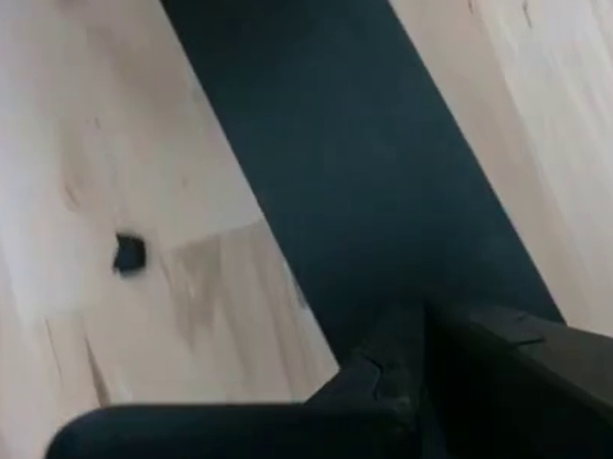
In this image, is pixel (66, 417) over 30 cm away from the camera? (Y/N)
N
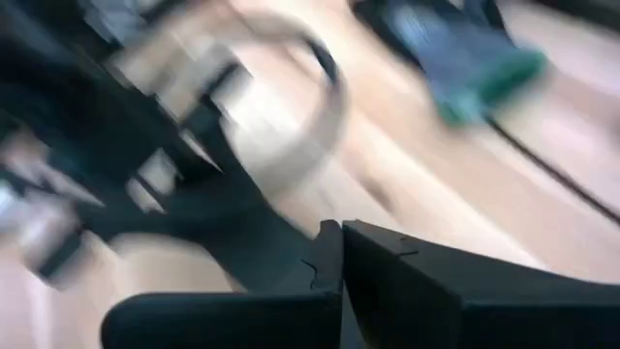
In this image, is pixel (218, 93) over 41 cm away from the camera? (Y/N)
N
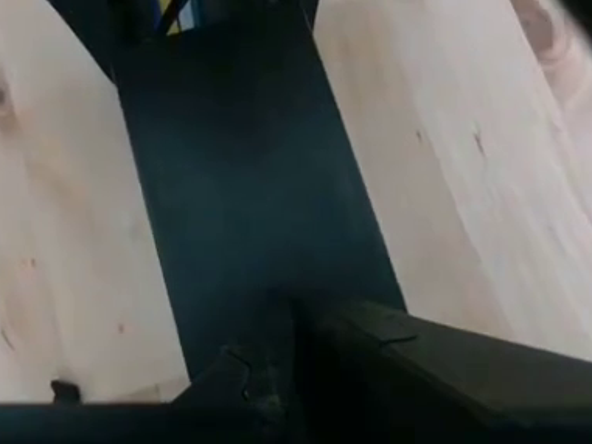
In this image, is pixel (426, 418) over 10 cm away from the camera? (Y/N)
N
